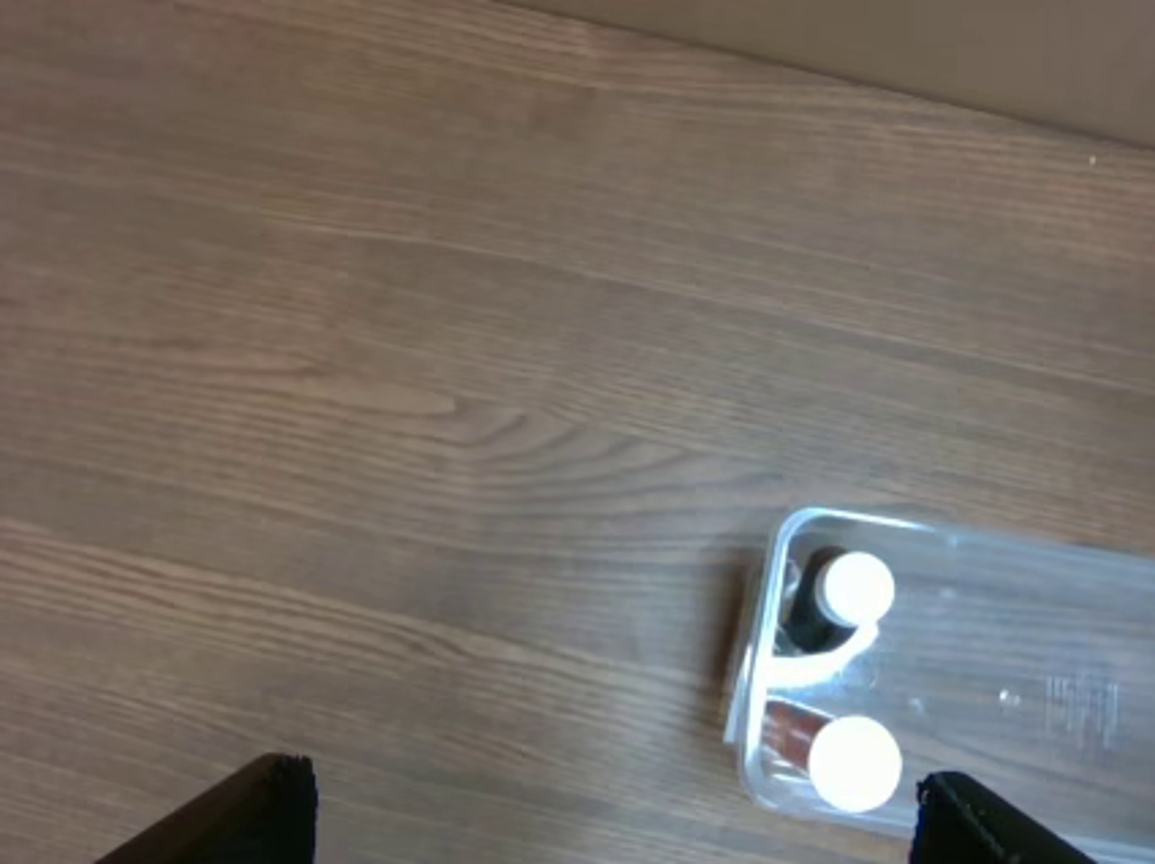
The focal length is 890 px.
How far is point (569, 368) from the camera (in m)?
0.502
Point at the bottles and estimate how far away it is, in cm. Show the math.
Position in the image: (851, 767)
Opposite edges: (823, 799), (838, 719)
Apparent size = sqrt((838 - 823)^2 + (799 - 719)^2) = 81 px
True size: about 3.0 cm
Distance from the camera = focal length * true size / apparent size = 890 * 3.0 / 81 = 33.0 cm
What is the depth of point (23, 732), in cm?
44.7
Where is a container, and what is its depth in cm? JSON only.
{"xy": [1099, 734], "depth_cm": 47.8}
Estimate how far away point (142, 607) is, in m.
0.462
